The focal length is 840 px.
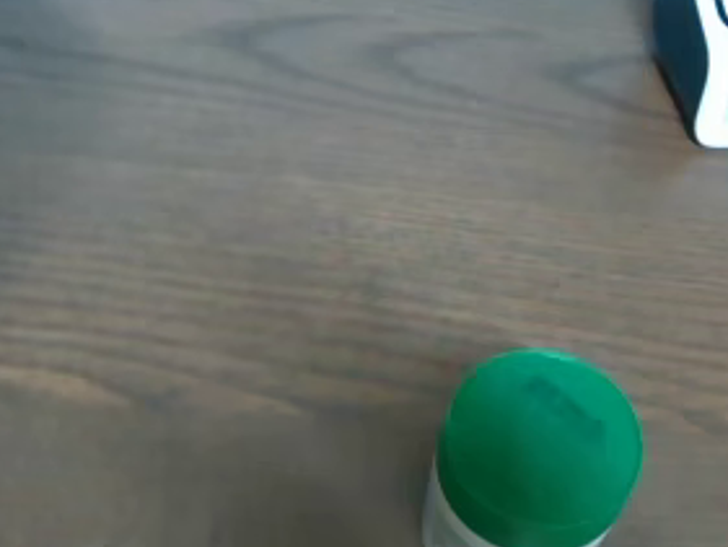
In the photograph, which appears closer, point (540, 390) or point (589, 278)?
point (540, 390)

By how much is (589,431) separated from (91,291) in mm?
241

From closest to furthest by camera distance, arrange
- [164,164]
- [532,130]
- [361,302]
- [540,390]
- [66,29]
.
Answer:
1. [540,390]
2. [361,302]
3. [164,164]
4. [532,130]
5. [66,29]

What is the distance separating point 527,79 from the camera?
514 millimetres

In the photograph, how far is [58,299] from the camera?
1.305 ft

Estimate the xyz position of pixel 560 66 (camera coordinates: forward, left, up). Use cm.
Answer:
(52.3, -12.3, 12.8)

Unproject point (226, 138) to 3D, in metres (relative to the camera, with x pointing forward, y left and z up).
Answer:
(0.468, 0.070, 0.070)

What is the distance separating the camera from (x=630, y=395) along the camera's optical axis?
372 mm

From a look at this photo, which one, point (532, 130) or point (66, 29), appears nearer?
point (532, 130)

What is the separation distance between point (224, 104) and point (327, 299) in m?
0.146

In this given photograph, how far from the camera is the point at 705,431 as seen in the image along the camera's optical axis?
360 mm

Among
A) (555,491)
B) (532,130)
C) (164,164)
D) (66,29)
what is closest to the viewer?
(555,491)

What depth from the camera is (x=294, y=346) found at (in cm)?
38.4

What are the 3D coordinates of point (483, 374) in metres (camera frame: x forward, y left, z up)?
(0.276, -0.040, -0.034)

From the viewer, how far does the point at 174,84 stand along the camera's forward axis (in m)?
0.495

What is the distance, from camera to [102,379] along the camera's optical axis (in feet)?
1.218

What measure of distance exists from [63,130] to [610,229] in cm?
28.9

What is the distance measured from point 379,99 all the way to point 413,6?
9.4 centimetres

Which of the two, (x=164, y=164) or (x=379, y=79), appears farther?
(x=379, y=79)

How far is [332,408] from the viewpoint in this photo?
0.365 metres

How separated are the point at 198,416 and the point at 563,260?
19.3 centimetres

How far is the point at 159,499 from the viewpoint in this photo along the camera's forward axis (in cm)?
33.6

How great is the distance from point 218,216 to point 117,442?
128 millimetres
